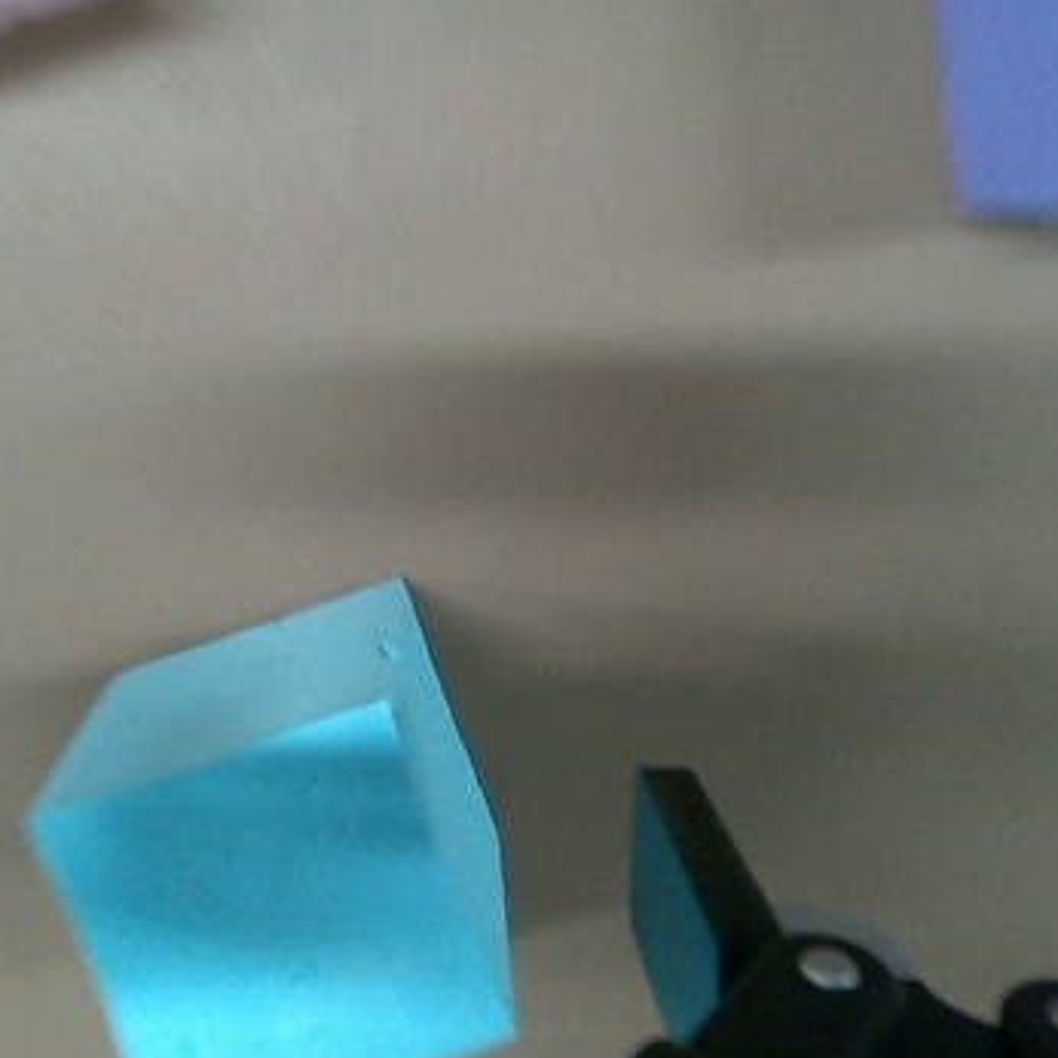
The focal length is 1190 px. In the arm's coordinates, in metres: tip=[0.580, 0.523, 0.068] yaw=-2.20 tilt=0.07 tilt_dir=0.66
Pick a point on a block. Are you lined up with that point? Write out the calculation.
Block: at (261, 830)
Where the gripper would land: (313, 733)
Offset right in the picture ≈ -0.009 m
Offset up in the picture ≈ -0.016 m
Picture right, in the arm's axes = (cos(yaw), sin(yaw)) = (cos(-2.20), sin(-2.20)) = (-0.589, -0.808)
Picture up, in the arm's axes = (-sin(yaw), cos(yaw)) = (0.808, -0.589)
Move = offset right × picture right + offset up × picture up = -0.009 × (-0.589, -0.808) + (-0.016) × (0.808, -0.589) = (-0.008, 0.017) m
Target = tip + move = (0.580, 0.523) + (-0.008, 0.017) = (0.572, 0.540) m
Distance to move = √((-0.008)² + 0.017²) = 0.019 m
Lined up (within 0.02 m)? 0.019 < 0.02, so yes
